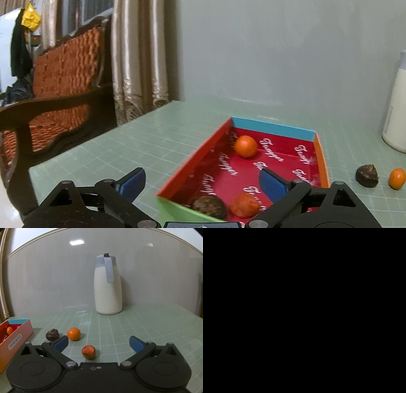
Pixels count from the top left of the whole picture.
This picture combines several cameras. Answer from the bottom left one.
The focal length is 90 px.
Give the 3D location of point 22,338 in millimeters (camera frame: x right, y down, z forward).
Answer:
(-255, 81, 231)

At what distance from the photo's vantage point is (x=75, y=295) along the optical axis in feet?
1.695

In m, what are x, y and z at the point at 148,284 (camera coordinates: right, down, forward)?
(0.289, -0.173, 0.484)

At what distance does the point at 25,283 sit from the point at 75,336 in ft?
1.890

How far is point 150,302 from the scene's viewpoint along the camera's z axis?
0.519 m

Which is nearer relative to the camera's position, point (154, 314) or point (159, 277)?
point (154, 314)

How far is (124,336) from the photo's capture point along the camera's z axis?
0.258 m

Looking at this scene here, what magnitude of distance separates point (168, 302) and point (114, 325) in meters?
0.475

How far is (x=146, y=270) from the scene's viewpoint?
1.499 ft

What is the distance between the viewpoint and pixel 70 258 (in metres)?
0.444

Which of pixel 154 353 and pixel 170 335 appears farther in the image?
pixel 170 335

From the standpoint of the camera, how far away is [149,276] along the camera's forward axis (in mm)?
467

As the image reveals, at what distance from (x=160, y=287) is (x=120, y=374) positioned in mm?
610

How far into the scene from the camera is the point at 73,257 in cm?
44.4

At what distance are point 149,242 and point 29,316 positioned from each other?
0.897 metres

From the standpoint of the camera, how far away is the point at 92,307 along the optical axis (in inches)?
21.05

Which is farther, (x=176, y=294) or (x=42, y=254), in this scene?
(x=176, y=294)
